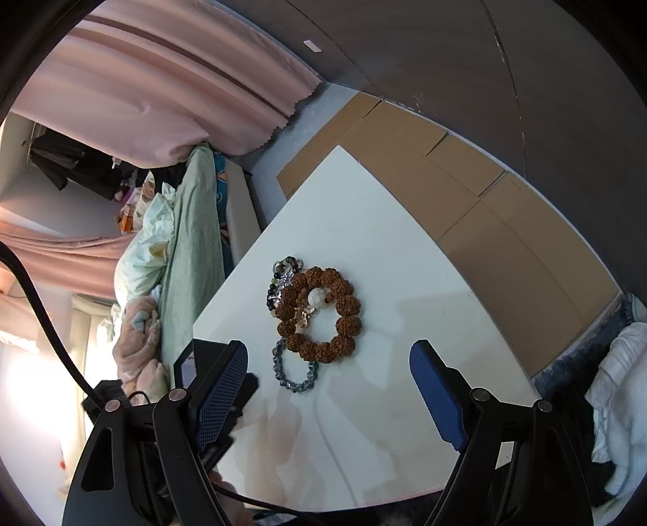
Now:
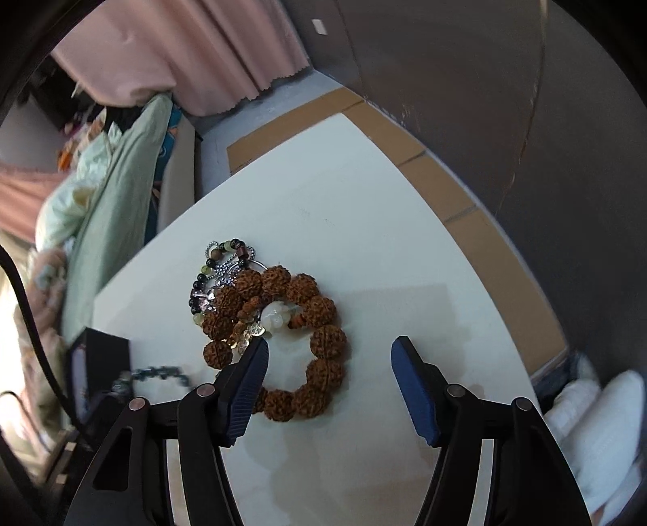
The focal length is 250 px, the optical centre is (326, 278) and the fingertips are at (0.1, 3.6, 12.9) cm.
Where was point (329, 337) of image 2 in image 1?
[344, 302]
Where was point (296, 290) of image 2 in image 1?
[325, 278]
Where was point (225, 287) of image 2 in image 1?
[285, 287]
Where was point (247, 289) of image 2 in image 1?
[298, 285]
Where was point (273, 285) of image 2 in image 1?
[312, 279]
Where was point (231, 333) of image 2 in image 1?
[294, 315]
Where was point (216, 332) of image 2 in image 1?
[283, 314]
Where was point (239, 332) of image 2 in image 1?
[299, 314]
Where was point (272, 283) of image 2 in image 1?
[311, 278]
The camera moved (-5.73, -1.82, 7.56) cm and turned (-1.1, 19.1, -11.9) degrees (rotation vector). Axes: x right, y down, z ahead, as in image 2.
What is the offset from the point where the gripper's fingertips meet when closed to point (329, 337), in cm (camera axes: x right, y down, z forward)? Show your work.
Same point in image 1: (344, 302)
Lens distortion: small
With the camera's turn undone = (344, 302) rotated by (1.1, -19.1, 11.9) degrees = (255, 292)
Shift in x = 255 - 329 = -74 px
Pixels from centre = 255 - 326 = -71 px
Depth = (focal length * move right - pixels from centre * move ahead) / shift = (250 * (-5.73) - (-71) * 7.56) / (-74) = (-1432.5 - (-536.76)) / (-74) = -895.74 / (-74) = 12.1 cm
Right of the camera: about 0.1 cm
Down from the camera: about 3.0 cm
Offset = (right, down, depth) - fingertips = (0.1, 3.0, 12.1) - (0.1, 3.6, 12.9) = (0.0, -0.6, -0.8) cm
Between the fingers? yes
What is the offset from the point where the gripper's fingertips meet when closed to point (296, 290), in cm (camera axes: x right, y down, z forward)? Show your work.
Same point in image 1: (325, 278)
Lens distortion: small
With the camera's turn undone = (325, 278) rotated by (1.1, -19.1, 11.9) degrees = (239, 264)
Shift in x = 239 - 296 = -57 px
Pixels from centre = 239 - 326 = -87 px
Depth = (focal length * move right - pixels from centre * move ahead) / shift = (250 * (-5.73) - (-87) * 7.56) / (-57) = (-1432.5 - (-657.72)) / (-57) = -774.78 / (-57) = 13.6 cm
Right of the camera = (x - centre x) * depth / focal length = (296 - 326) * 13.6 / 250 = -1.6 cm
Down from the camera = (y - centre y) * depth / focal length = (290 - 278) * 13.6 / 250 = 0.7 cm
Offset = (right, down, depth) - fingertips = (-1.6, 0.7, 13.6) - (0.1, 3.6, 12.9) = (-1.7, -2.9, 0.7) cm
Between the fingers? no
